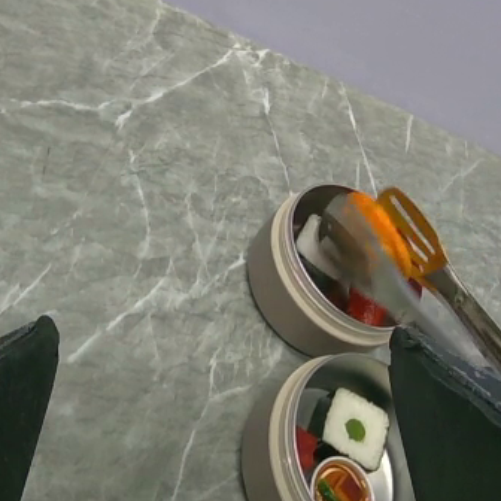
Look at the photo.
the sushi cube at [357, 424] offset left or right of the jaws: Right by 7.2 cm.
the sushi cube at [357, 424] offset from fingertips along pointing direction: 6.7 cm.
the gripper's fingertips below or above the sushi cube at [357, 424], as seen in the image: Above.
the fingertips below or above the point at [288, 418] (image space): Above.
